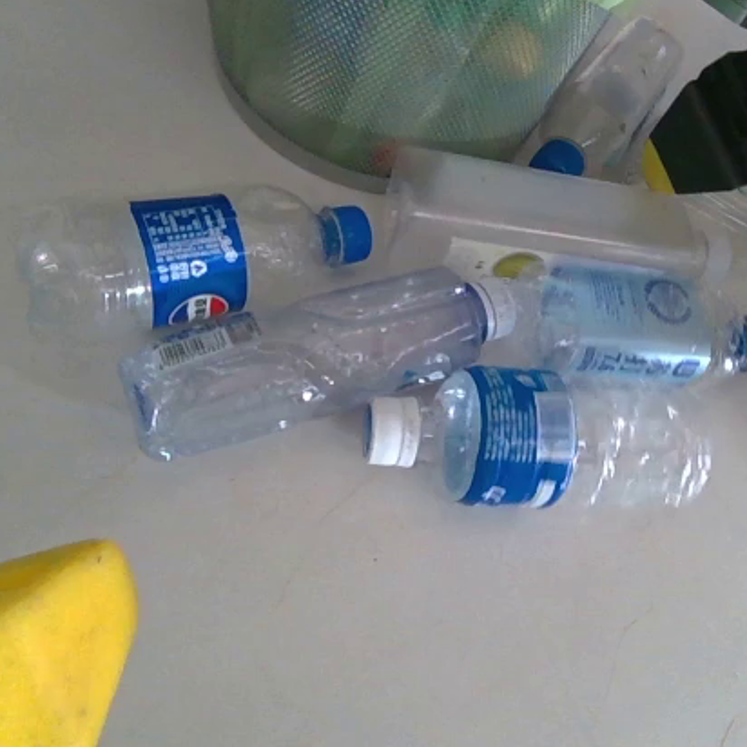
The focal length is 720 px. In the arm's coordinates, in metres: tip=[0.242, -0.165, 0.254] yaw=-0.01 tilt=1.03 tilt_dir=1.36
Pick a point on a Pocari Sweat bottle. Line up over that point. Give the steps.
Pocari Sweat bottle: pixel (240, 376)
Where the gripper would land: (298, 692)
Error right in the picture ≈ -0.042 m
Error up in the picture ≈ 0.113 m
Picture right, in the arm's axes = (cos(yaw), sin(yaw)) = (cos(-0.01), sin(-0.01)) = (1.000, -0.010)
Picture up, in the arm's axes = (-sin(yaw), cos(yaw)) = (0.010, 1.000)
Move = error right * picture right + error up * picture up = -0.042 * (1.000, -0.010) + 0.113 * (0.010, 1.000) = (-0.041, 0.113) m
Goal = tip + move = (0.242, -0.165) + (-0.041, 0.113) = (0.201, -0.052) m
Length of the move = sqrt((-0.041)^2 + 0.113^2) = 0.120 m
Lined up before moving (within 0.02 m)? 0.120 >= 0.02, so no
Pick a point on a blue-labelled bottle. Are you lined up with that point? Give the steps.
Blue-labelled bottle: pixel (111, 267)
Where the gripper would land: (298, 692)
Error right in the picture ≈ -0.100 m
Error up in the picture ≈ 0.150 m
Picture right, in the arm's axes = (cos(yaw), sin(yaw)) = (cos(-0.01), sin(-0.01)) = (1.000, -0.010)
Picture up, in the arm's axes = (-sin(yaw), cos(yaw)) = (0.010, 1.000)
Move = error right * picture right + error up * picture up = -0.100 * (1.000, -0.010) + 0.150 * (0.010, 1.000) = (-0.099, 0.151) m
Goal = tip + move = (0.242, -0.165) + (-0.099, 0.151) = (0.143, -0.014) m
Length of the move = sqrt((-0.099)^2 + 0.151^2) = 0.181 m
Lined up (within 0.02 m)? 0.181 >= 0.02, so no
